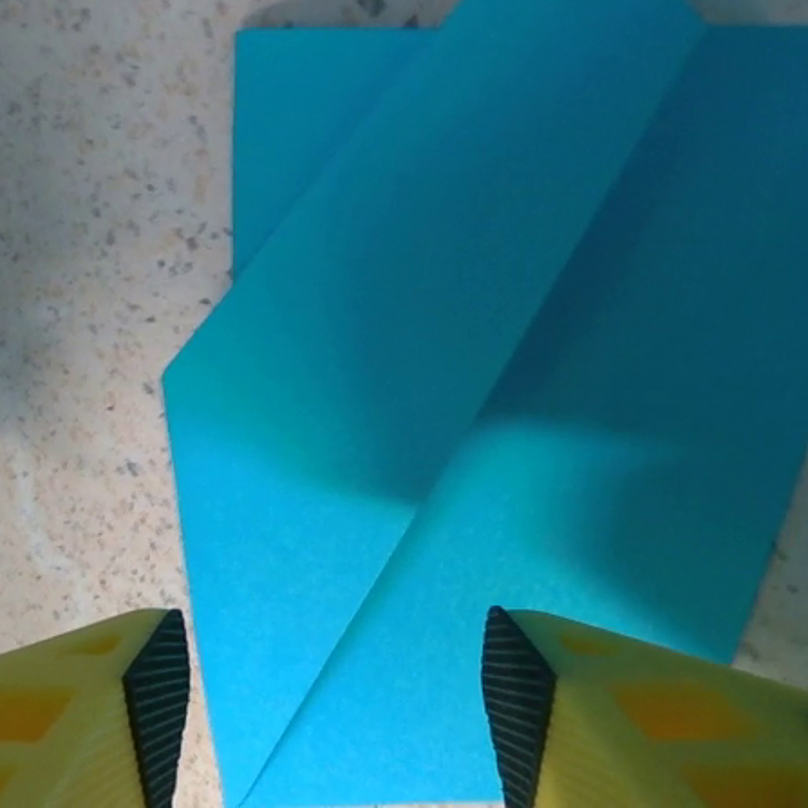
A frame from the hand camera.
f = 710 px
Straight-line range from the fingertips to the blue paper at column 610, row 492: 4 cm.
